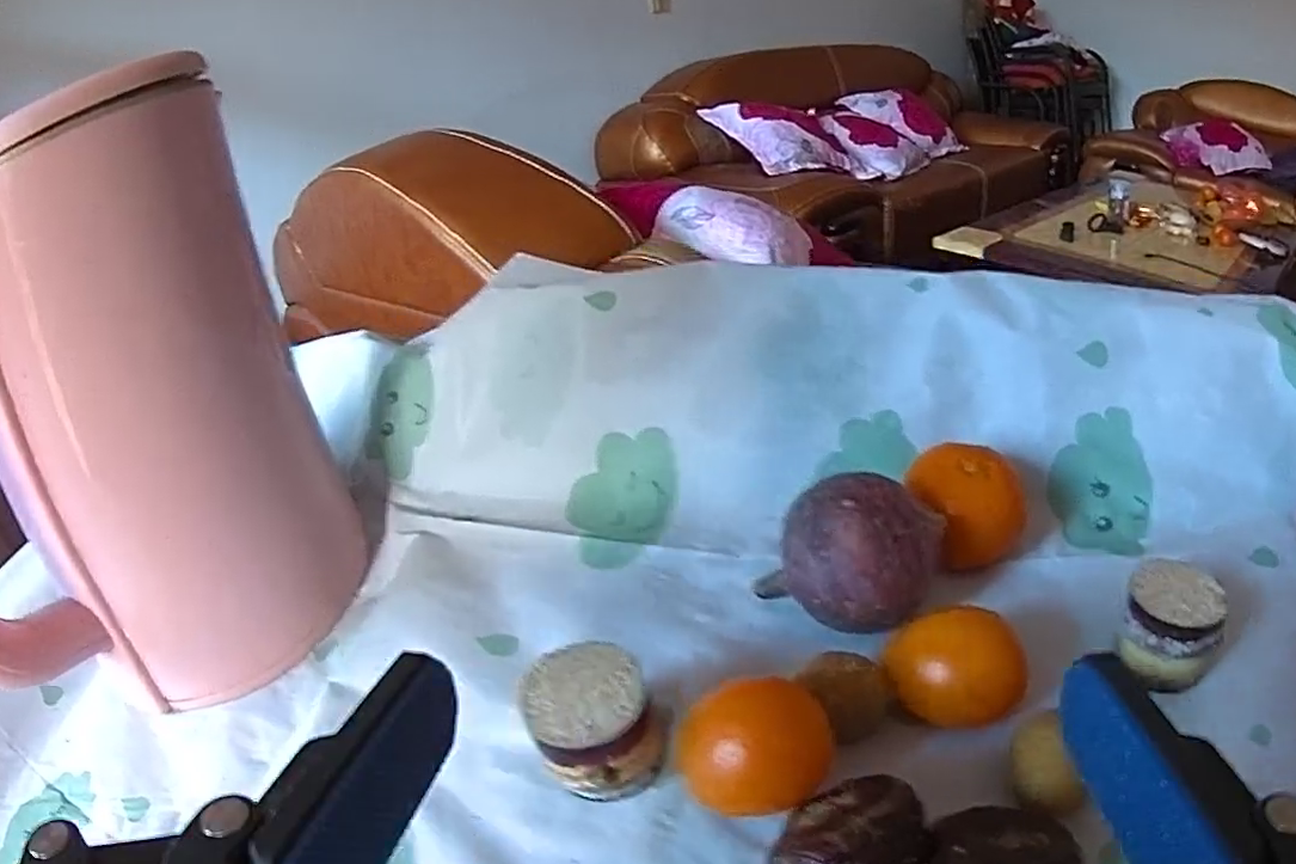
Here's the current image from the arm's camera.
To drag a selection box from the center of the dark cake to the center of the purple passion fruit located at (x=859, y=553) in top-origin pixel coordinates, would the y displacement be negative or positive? negative
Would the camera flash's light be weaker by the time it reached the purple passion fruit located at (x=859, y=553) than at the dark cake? yes
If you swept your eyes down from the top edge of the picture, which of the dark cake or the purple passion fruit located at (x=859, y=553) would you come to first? the purple passion fruit
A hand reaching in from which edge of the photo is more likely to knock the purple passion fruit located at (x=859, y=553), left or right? right
